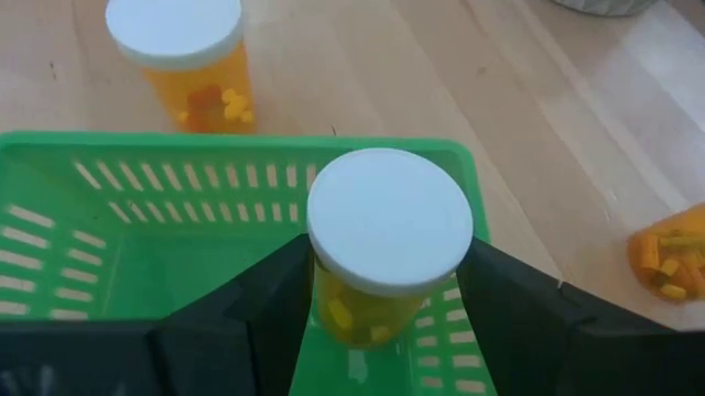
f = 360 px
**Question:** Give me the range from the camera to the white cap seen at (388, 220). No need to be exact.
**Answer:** 0.09 meters.

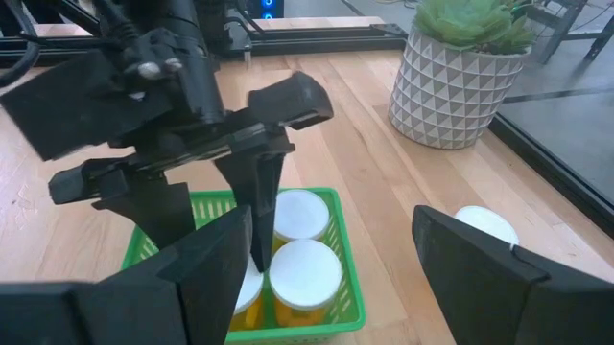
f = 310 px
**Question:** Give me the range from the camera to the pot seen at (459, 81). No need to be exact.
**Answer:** 0.33 meters.

